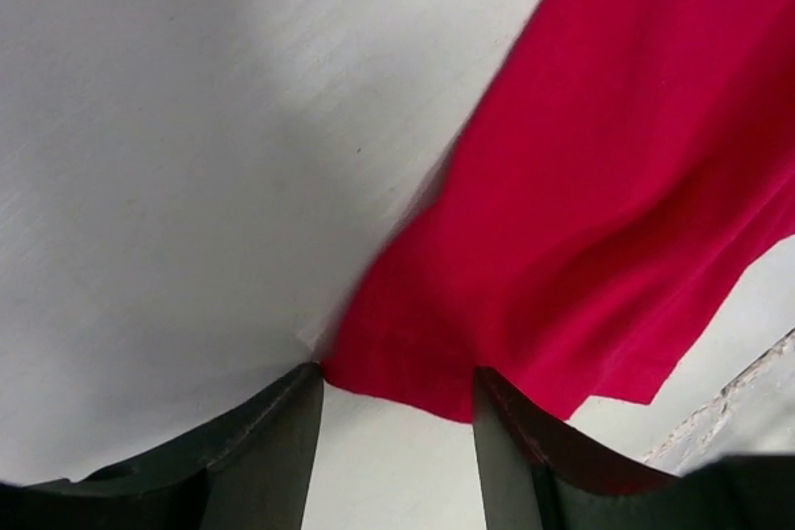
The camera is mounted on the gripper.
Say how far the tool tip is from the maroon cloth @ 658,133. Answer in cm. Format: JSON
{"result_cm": 9.7}
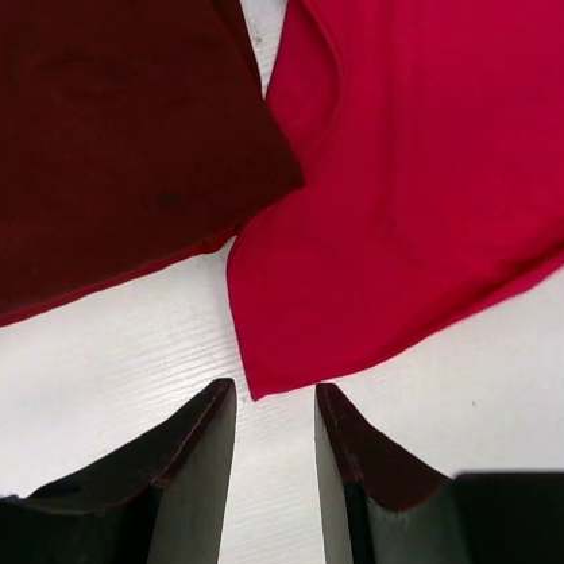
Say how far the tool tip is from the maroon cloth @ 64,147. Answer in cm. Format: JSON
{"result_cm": 13.7}
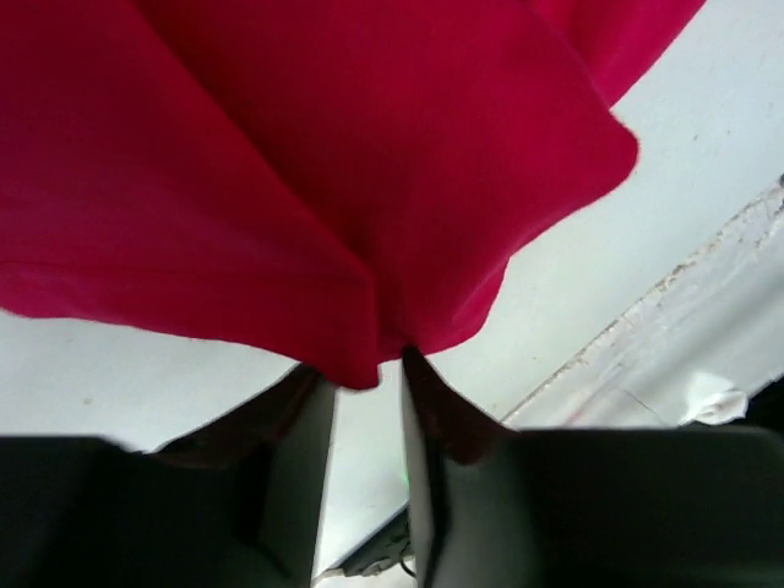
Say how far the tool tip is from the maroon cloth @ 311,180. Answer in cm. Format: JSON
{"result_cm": 5.9}
